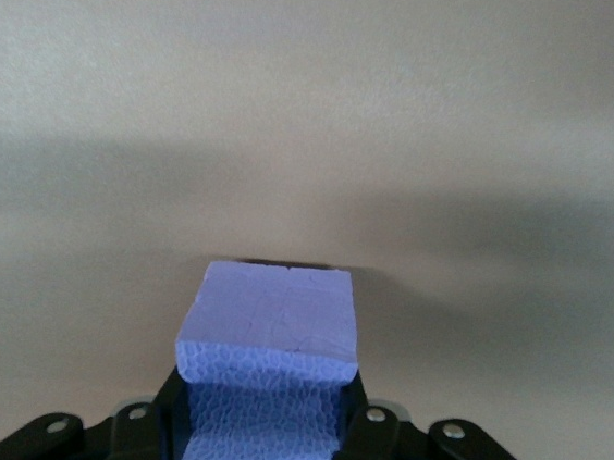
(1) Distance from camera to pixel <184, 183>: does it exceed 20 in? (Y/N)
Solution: N
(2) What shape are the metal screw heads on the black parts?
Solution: Round
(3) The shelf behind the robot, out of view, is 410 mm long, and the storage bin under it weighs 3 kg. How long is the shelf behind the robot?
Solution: The shelf behind the robot is 410 mm long.
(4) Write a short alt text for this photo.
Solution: A purple, foam-like piece with a bumpy front sits between black gripper parts against a plain greyish surface.
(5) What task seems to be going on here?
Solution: No clear task is visible
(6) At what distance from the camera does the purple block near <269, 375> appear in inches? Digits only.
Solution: 5.2
